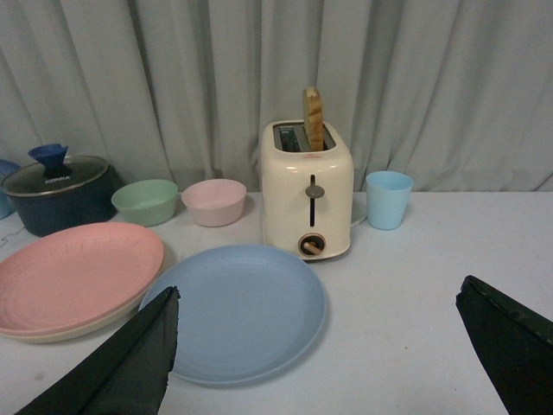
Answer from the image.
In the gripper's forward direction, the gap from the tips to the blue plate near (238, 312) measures 0.232 m.
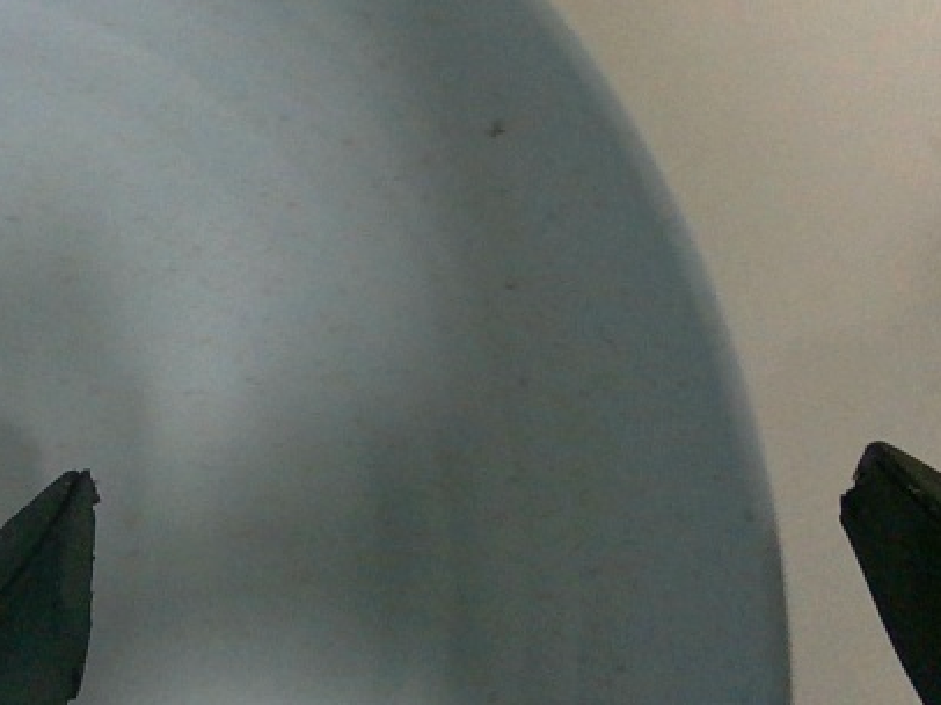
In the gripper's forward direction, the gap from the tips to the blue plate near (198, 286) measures 0.020 m.
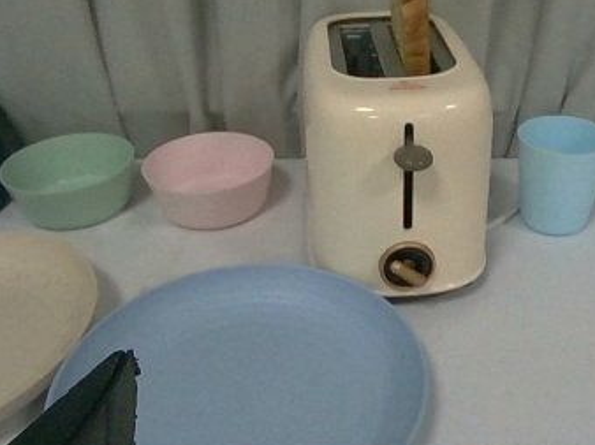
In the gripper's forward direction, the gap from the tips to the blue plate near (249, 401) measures 0.234 m.
